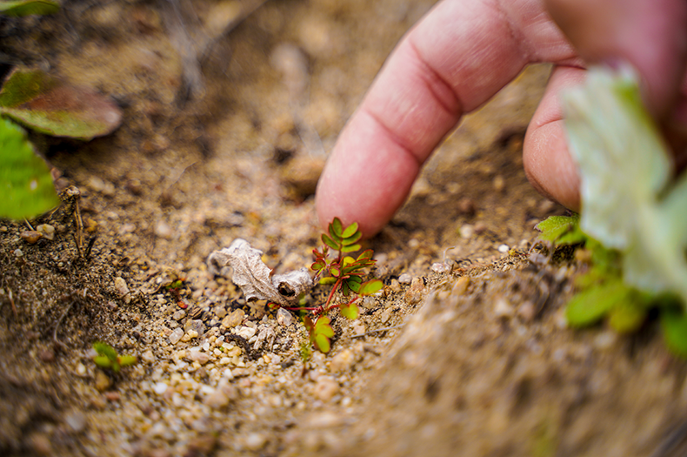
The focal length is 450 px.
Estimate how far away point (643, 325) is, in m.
0.073
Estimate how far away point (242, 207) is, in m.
0.139
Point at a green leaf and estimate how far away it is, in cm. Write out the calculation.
Position in the image: (596, 303)
Endpoints: (567, 319), (626, 285)
Apparent span = sqrt((626 - 567)**2 + (319 - 285)**2) = 68 px
True span ~ 1.1 cm
Distance from the camera = focal length * true span / apparent span = 450 * 1.1 / 68 = 7.3 cm
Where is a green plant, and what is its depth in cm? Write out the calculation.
Position in the image: (340, 280)
Endpoints: (319, 350), (354, 223)
Apparent span = sqrt((354 - 319)**2 + (350 - 223)**2) = 132 px
True span ~ 3.2 cm
Distance from the camera = focal length * true span / apparent span = 450 * 3.2 / 132 = 10.9 cm
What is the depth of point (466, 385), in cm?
7.6
